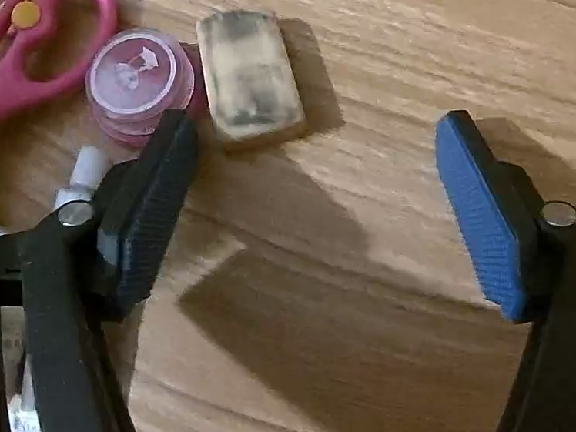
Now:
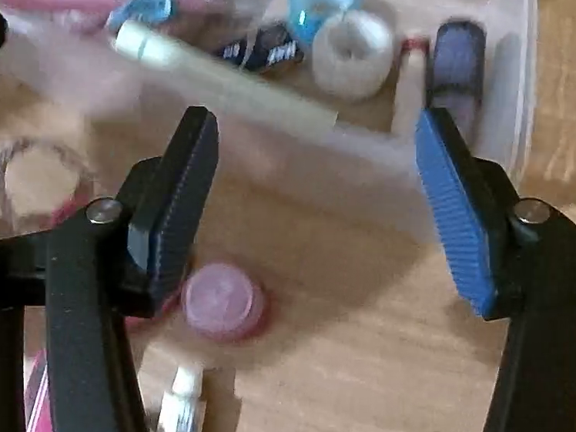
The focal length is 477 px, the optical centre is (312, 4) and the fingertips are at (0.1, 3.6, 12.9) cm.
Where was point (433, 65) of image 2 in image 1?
out of view
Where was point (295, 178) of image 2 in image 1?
out of view
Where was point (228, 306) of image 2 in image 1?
[148, 85]
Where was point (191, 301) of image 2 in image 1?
[99, 82]
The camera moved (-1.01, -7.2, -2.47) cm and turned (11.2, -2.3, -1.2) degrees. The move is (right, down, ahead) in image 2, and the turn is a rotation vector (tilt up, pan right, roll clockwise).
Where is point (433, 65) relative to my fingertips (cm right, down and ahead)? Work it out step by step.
Match in image 1: out of view, so can't triangulate
Estimated depth ≈ 22.1 cm
Right of the camera = (x - centre x) · depth / focal length = (433 - 312) · 22.1 / 477 = 5.6 cm
Down from the camera = (y - centre y) · depth / focal length = (65 - 4) · 22.1 / 477 = 2.8 cm
From the fingertips = (right, down, depth) - fingertips = (5.6, 2.8, 22.1) - (0.1, 3.6, 12.9) = (5.5, -0.8, 9.2) cm
If I closed now, would that point be between the fingertips? no
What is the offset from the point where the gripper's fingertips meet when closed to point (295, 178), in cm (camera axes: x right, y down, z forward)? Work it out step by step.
Match in image 1: out of view, so can't triangulate
Estimated depth ≈ 17.8 cm
Right of the camera ≈ -0.7 cm
Down from the camera ≈ 6.8 cm
From the fingertips = (right, down, depth) - fingertips = (-0.7, 6.8, 17.8) - (0.1, 3.6, 12.9) = (-0.8, 3.2, 4.9) cm
If I closed now, would that point be between the fingertips? no
